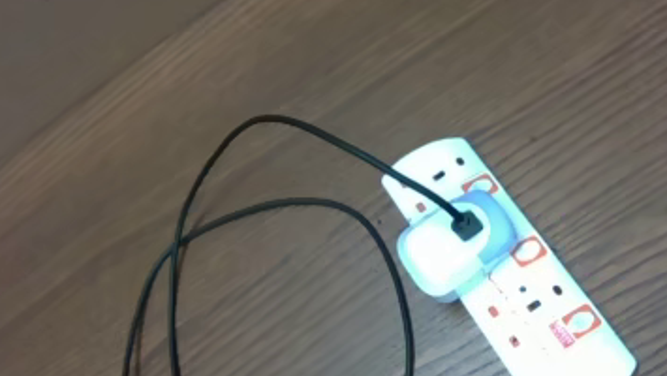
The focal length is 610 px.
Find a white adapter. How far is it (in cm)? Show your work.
Pixel: (495, 269)
Edges: (498, 354), (582, 289)
Size in the image = √((582 - 498)² + (354 - 289)²) = 106 px
Real size ≈ 6.4 cm
Depth = focal length · real size / size in the image = 610 · 6.4 / 106 = 36.8 cm
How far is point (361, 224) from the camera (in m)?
0.45
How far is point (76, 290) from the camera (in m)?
0.52
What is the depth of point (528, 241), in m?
0.39
